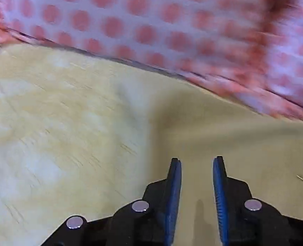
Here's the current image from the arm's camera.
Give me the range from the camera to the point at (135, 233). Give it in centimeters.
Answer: Looking through the camera, the point at (135, 233) is about 7.2 centimeters away.
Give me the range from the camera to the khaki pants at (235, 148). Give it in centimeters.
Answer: Looking through the camera, the khaki pants at (235, 148) is about 21.5 centimeters away.
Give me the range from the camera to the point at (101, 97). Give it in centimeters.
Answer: Looking through the camera, the point at (101, 97) is about 24.0 centimeters away.
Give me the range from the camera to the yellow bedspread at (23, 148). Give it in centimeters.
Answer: Looking through the camera, the yellow bedspread at (23, 148) is about 17.5 centimeters away.
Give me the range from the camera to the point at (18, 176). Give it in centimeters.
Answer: Looking through the camera, the point at (18, 176) is about 15.9 centimeters away.
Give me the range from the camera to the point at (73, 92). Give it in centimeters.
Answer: Looking through the camera, the point at (73, 92) is about 23.2 centimeters away.
